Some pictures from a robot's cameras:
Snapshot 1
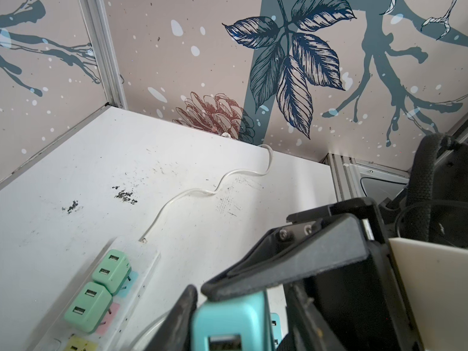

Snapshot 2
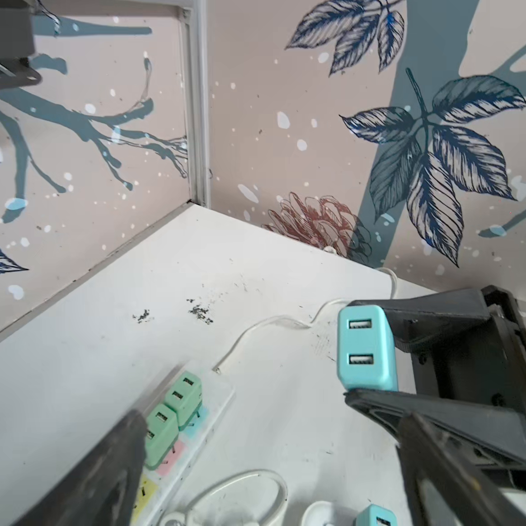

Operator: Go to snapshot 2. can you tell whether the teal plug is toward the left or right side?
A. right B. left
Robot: B.
